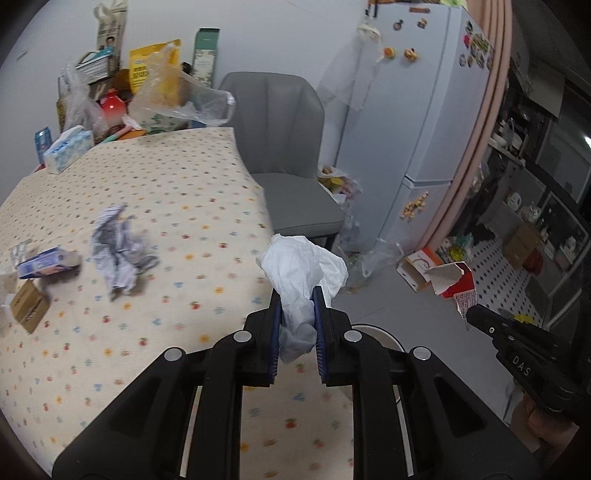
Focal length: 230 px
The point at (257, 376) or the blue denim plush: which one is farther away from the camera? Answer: I can't tell, because I don't see any blue denim plush.
Any dotted tablecloth in view? Return a boolean. Answer: True
How long would a straight line from the point at (336, 89) to the point at (276, 62) be? Answer: About 33.2 cm.
is there a crumpled white tissue here
Return a boolean. Answer: True
Estimate depth: the fridge. Answer: About 74.2 cm.
